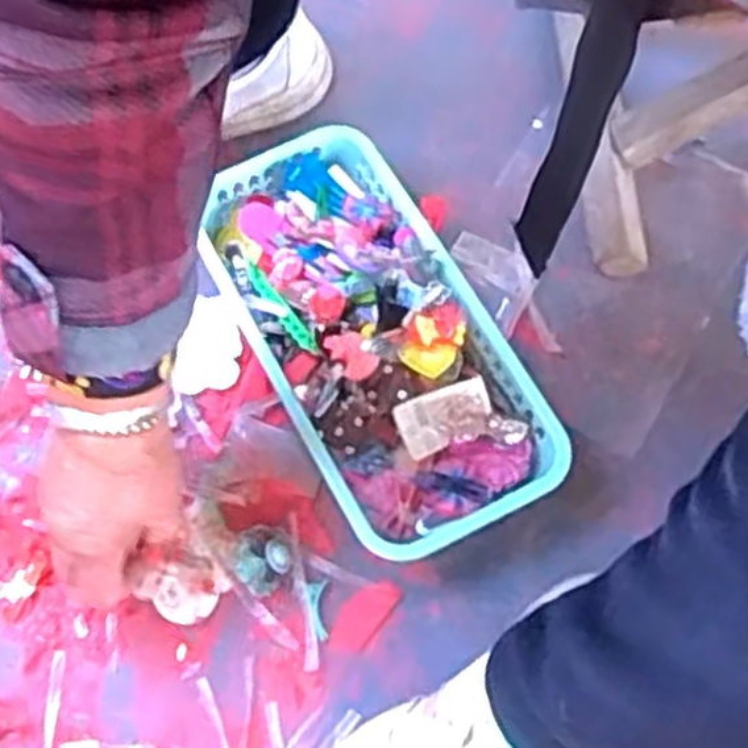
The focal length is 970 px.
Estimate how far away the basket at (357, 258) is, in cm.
58.4
